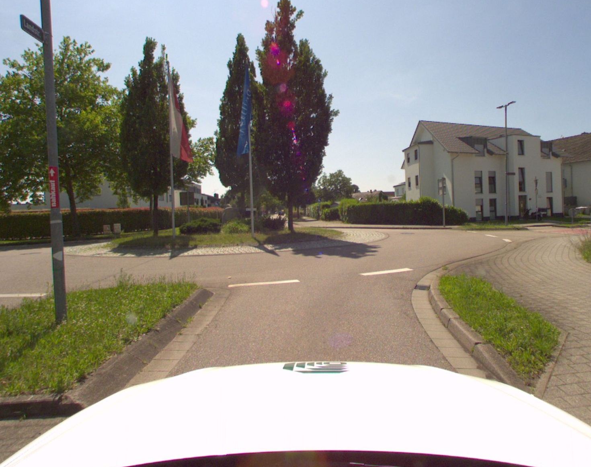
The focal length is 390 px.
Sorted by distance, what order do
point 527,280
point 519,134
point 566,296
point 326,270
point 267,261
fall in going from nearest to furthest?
point 566,296
point 527,280
point 326,270
point 267,261
point 519,134

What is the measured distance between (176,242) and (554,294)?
551 inches

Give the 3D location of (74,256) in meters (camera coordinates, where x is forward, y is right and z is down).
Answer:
(15.06, -8.29, 0.83)

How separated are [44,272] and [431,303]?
10.8m

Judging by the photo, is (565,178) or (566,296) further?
(565,178)

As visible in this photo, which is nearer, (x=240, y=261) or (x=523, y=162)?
(x=240, y=261)

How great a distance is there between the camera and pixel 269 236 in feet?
58.7

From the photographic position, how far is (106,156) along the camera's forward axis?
30.1 m

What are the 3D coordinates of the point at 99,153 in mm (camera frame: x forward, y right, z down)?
(29570, -14601, -5969)

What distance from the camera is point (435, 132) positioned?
129 ft

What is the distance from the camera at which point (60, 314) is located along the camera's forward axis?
210 inches

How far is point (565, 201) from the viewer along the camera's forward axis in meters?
42.8

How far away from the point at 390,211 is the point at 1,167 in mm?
29084

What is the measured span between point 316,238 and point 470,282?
1149cm

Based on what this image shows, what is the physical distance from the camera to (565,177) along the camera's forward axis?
140 ft

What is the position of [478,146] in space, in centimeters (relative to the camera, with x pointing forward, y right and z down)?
(3802, 1838, -861)

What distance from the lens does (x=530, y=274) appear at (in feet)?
26.1

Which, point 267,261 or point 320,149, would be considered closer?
point 267,261

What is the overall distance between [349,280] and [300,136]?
11938mm

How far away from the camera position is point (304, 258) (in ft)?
39.7

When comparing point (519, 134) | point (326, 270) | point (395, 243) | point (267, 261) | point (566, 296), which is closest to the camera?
point (566, 296)

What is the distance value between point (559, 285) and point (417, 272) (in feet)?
10.4

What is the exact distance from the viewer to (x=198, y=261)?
39.7 ft
